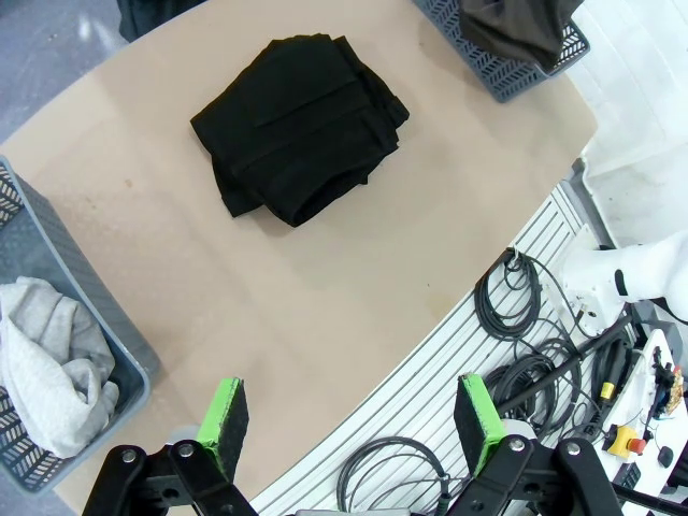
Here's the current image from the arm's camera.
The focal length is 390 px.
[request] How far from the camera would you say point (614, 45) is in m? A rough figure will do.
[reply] 1.20
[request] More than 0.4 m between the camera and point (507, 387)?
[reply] yep
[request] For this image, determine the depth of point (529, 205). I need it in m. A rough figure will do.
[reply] 0.60
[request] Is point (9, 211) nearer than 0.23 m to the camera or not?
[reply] nope
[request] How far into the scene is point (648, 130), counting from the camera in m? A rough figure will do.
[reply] 1.29
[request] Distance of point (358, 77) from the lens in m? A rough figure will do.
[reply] 0.43
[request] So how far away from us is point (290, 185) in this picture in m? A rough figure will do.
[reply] 0.40
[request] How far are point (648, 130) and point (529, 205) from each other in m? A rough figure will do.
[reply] 1.36
